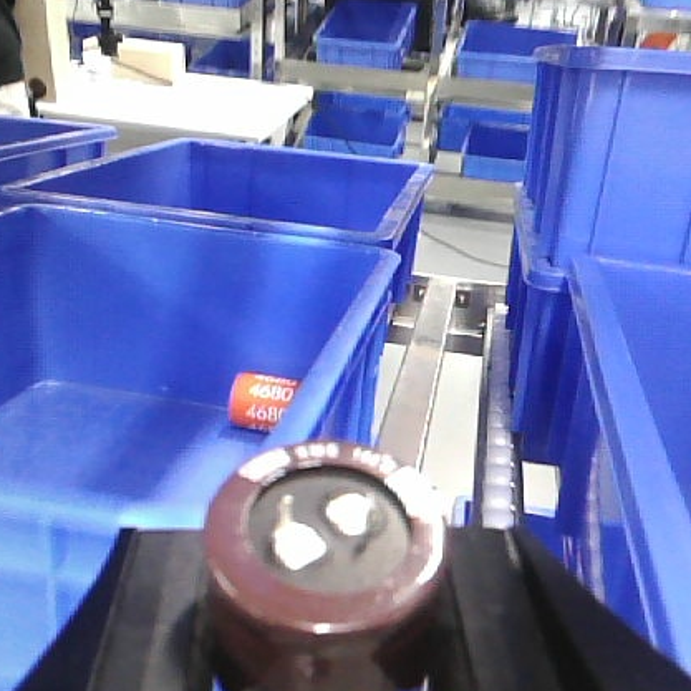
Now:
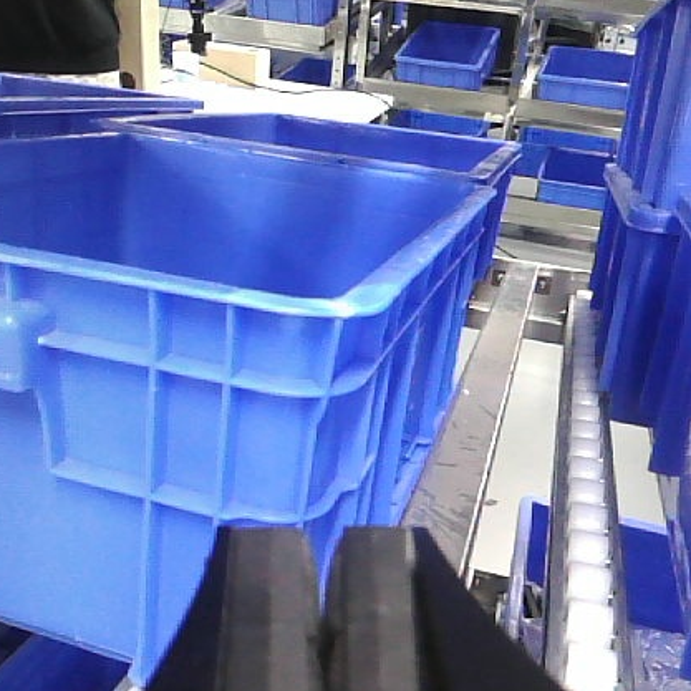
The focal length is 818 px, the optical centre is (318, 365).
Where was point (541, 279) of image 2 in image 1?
[459, 293]
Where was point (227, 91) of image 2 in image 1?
[143, 89]
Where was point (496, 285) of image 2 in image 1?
[418, 301]
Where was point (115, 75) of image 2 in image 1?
[22, 86]
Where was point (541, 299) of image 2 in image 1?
[460, 312]
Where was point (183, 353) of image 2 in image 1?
[79, 559]
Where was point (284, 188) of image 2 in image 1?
[196, 256]
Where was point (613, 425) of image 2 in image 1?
[527, 462]
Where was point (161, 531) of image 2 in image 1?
out of view
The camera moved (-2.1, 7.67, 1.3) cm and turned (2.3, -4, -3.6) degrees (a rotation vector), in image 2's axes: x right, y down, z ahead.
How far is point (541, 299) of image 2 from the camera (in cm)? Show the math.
In image 1: (460, 312)
Lens distortion: small
With the camera's turn undone = (460, 312) rotated by (-2.3, 4, 3.6) degrees = (521, 355)
Disparity in y = 355 − 299 = 56 px
Pixels from centre = 355 − 365 = -10 px
Depth = (focal length × move down − pixels from centre × move ahead) ÷ disparity = (818 × 7.67 − (-10) × 1.3) ÷ 56 = (6274.06 − (-13)) ÷ 56 = 6287.06 ÷ 56 = 112.3 cm
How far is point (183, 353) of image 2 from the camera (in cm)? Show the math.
In image 1: (79, 559)
Lens distortion: small
With the camera's turn undone = (79, 559) rotated by (-2.3, 4, 3.6) degrees = (125, 577)
Disparity in y = 577 − 353 = 224 px
Pixels from centre = 577 − 365 = 212 px
Depth = (focal length × move down − pixels from centre × move ahead) ÷ disparity = (818 × 7.67 − 212 × 1.3) ÷ 224 = (6274.06 − 275.6) ÷ 224 = 5998.46 ÷ 224 = 26.8 cm
